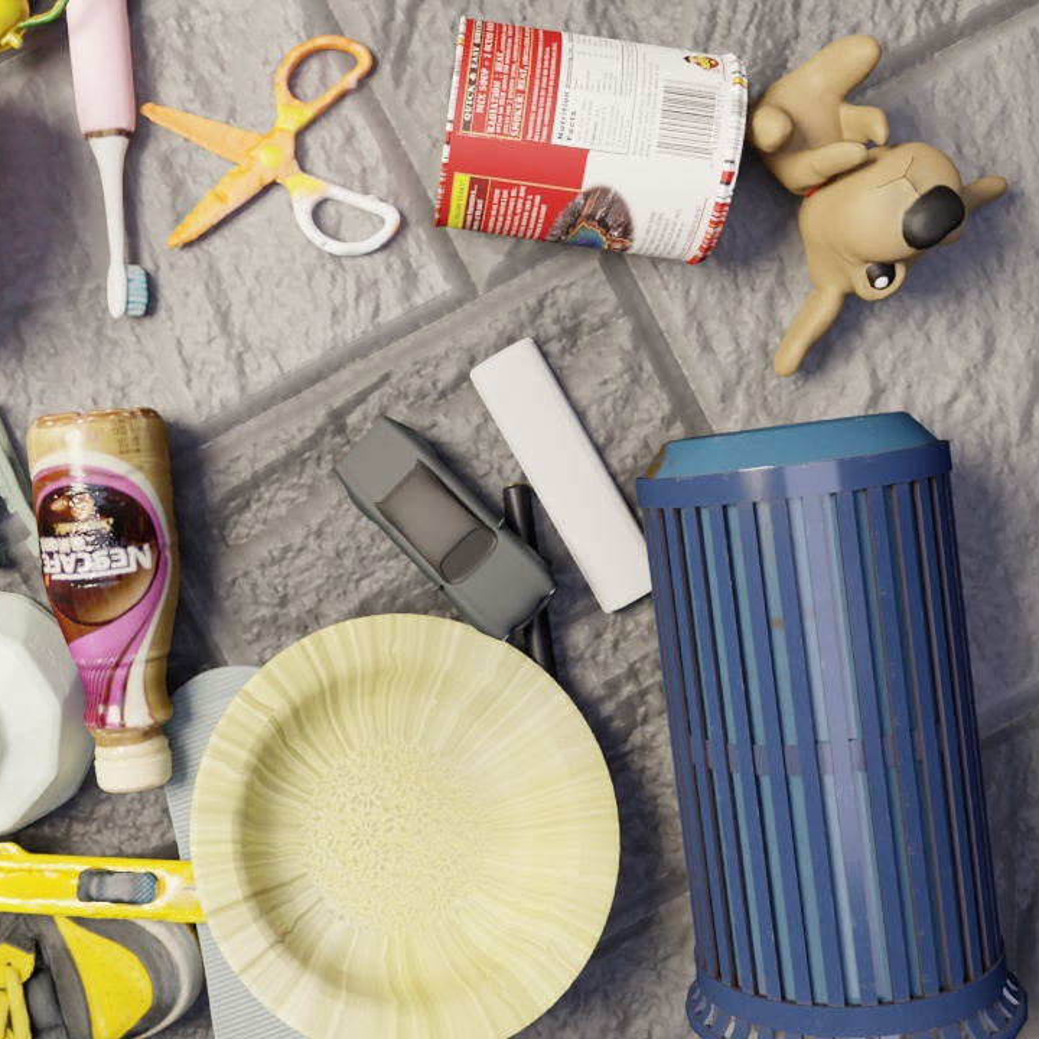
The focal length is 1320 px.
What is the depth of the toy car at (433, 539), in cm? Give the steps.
Opposite edges: (357, 440), (534, 617)
Actual size ≈ 11.1 cm
Size in the image = √((534 − 357)² + (617 − 440)²) = 250 px
Depth = focal length × actual size ÷ size in the image = 1320 × 11.1 ÷ 250 = 58.6 cm
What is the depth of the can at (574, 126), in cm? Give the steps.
Opposite edges: (446, 122), (739, 163)
Actual size ≈ 12.5 cm
Size in the image = √((739 − 446)² + (163 − 122)²) = 296 px
Depth = focal length × actual size ÷ size in the image = 1320 × 12.5 ÷ 296 = 55.7 cm
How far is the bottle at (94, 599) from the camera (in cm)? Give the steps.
Opposite edges: (91, 412), (130, 794)
Actual size ≈ 16.8 cm
Size in the image = √((130 − 91)² + (794 − 412)²) = 384 px
Depth = focal length × actual size ÷ size in the image = 1320 × 16.8 ÷ 384 = 57.8 cm
